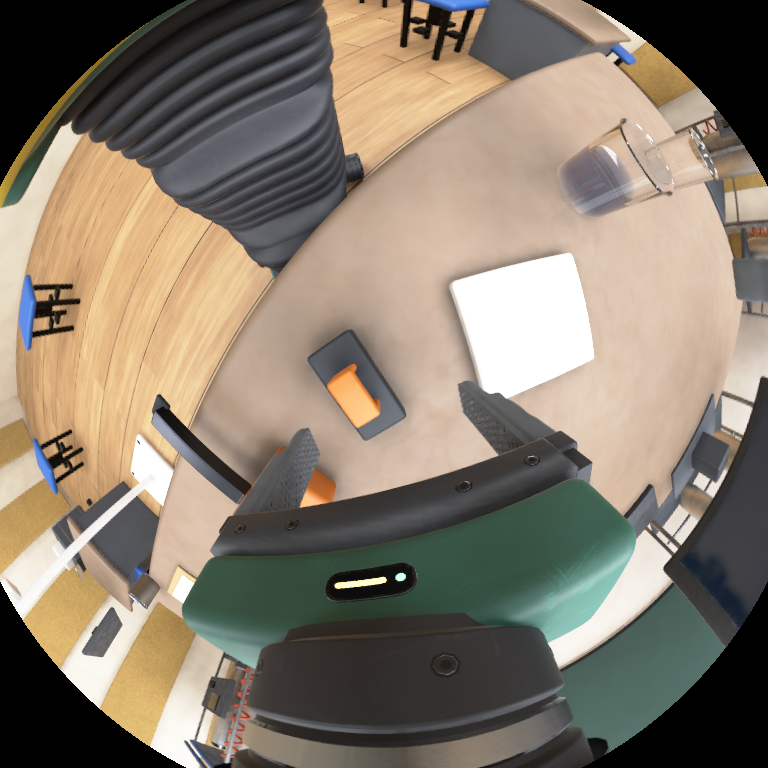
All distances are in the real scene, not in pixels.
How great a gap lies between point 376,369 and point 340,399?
0.05 m

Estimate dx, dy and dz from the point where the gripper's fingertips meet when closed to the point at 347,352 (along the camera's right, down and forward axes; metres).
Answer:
(-0.034, -0.055, 0.046)

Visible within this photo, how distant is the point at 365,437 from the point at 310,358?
0.09 m

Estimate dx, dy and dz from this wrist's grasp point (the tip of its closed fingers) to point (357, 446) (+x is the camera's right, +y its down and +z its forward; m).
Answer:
(-0.031, 0.042, 0.095)

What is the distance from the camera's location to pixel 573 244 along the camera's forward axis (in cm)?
22.5

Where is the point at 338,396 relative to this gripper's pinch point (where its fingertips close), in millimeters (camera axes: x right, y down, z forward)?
(-37, -17, 18)

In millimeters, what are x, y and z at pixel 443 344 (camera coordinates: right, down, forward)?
(59, -39, 254)

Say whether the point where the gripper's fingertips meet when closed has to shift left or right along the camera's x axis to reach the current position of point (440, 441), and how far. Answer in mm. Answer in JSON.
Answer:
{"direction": "right", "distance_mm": 61}

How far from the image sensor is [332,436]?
27.5 cm

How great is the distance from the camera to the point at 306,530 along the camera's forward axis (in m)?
0.06

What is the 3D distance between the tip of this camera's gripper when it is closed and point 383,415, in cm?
6.1

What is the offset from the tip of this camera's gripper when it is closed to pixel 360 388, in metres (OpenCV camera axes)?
(-0.020, -0.023, 0.018)

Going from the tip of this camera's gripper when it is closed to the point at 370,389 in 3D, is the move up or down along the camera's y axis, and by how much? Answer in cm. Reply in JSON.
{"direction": "up", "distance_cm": 2.2}

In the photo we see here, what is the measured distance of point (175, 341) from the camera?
3.293 feet

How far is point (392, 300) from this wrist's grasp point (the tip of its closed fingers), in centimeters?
12.3

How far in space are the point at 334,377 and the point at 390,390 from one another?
5.6 centimetres

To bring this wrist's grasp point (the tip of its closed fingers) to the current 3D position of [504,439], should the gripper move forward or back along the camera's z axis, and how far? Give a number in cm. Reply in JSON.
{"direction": "back", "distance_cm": 7.7}

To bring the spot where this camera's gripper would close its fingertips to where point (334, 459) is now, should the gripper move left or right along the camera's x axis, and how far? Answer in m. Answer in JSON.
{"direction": "left", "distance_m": 0.057}

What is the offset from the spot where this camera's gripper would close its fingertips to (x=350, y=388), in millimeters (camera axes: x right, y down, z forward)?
(-28, -23, 17)

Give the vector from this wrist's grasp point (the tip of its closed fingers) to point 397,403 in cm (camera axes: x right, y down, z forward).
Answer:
(1.1, -0.8, 6.0)
